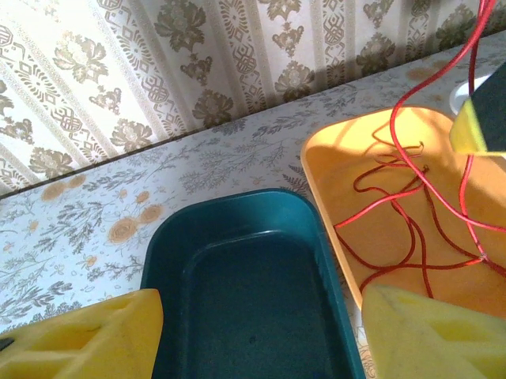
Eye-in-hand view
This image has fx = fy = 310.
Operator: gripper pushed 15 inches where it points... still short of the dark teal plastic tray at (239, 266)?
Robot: no
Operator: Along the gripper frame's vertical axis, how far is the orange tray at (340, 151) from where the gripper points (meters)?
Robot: down: 0.049 meters
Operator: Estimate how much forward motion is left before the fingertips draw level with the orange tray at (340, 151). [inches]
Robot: about 11.3 inches
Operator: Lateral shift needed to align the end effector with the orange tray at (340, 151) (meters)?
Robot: right: 0.099 meters
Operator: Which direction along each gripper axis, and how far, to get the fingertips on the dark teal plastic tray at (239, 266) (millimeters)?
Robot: left: 19 millimeters / down: 144 millimeters / forward: 189 millimeters
